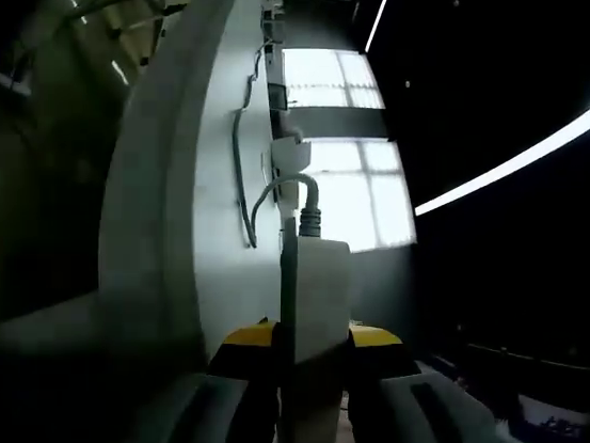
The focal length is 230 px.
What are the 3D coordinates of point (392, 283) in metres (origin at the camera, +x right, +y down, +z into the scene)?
(1.389, 0.897, 2.931)

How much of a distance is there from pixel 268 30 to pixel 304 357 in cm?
334.7

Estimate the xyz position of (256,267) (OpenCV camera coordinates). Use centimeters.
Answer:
(-7.0, 8.3, 39.6)

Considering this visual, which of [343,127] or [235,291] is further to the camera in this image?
[343,127]

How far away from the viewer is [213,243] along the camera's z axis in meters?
0.174

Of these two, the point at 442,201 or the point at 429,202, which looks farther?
the point at 429,202

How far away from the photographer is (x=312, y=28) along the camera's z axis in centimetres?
379.2

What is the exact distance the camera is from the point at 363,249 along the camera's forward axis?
9.847 feet

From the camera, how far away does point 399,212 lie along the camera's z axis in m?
3.091

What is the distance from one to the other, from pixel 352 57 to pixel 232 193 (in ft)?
16.389

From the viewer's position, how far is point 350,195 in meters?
3.113

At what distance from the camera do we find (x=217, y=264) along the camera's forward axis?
0.176m

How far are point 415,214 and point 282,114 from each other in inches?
93.88

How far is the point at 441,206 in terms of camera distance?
7.217 feet

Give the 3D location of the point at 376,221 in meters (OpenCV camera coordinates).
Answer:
(1.158, 0.001, 3.065)

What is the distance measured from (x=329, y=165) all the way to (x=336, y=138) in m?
0.483

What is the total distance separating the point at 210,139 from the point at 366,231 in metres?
3.071

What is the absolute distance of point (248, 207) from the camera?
377 mm

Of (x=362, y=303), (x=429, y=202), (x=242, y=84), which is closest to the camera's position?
(x=242, y=84)

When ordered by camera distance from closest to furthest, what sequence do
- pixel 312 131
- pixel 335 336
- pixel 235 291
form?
1. pixel 335 336
2. pixel 235 291
3. pixel 312 131

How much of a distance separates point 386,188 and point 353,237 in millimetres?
923

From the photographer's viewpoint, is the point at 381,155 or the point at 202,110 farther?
the point at 381,155

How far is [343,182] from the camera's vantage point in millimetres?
3142
